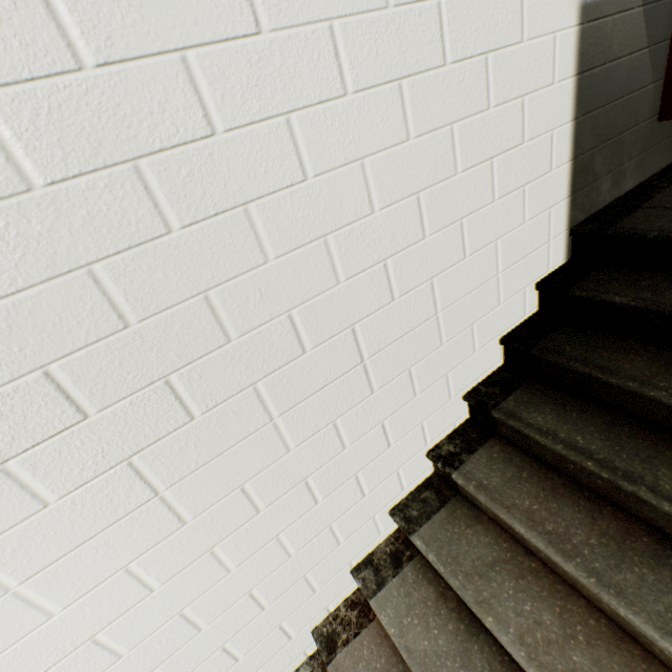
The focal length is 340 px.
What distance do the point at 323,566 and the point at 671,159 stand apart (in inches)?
124

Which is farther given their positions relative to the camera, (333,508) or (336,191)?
(333,508)

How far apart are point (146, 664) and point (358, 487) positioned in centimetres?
97

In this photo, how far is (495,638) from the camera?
132 centimetres

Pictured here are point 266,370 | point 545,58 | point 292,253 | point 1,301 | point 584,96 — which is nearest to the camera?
point 1,301

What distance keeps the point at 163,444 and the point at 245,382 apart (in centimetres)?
29

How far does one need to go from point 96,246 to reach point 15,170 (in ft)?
0.60

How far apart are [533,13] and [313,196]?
1.10 meters

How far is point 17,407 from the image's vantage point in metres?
0.78

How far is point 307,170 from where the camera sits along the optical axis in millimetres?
962

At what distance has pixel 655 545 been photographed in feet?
3.75

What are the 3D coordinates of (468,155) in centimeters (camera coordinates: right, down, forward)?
(50, -67, 126)

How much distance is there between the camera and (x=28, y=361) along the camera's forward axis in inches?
30.2

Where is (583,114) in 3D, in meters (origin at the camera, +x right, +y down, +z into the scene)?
(1.13, -1.01, 1.53)

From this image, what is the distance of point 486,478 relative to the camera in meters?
1.50

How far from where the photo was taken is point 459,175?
126 cm

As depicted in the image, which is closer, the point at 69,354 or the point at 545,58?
the point at 69,354

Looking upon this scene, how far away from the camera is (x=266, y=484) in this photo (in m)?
1.24

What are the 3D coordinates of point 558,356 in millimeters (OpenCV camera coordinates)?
(1001, 92, 1515)

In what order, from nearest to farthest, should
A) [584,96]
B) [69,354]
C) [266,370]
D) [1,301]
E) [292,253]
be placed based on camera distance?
1. [1,301]
2. [69,354]
3. [292,253]
4. [266,370]
5. [584,96]

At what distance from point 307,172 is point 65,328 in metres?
0.73

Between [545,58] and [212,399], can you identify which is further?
[545,58]

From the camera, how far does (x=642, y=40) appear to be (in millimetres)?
1593
